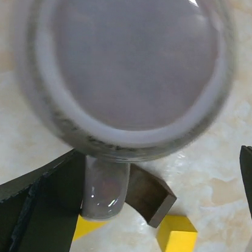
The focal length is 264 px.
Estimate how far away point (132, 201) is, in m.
0.20
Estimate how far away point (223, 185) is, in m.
0.25
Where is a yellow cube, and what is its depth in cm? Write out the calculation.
Location: (177, 236)
Endpoints: (156, 235), (196, 237)
Size in the image = √((196 − 156)² + (237 − 235)²) = 40 px
Physical size ≈ 3.6 cm
Distance = focal length × physical size / size in the image = 264 × 3.6 / 40 = 23.8 cm
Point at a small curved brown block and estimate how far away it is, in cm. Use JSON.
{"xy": [148, 200], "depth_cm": 20.0}
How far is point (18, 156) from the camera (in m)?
0.19
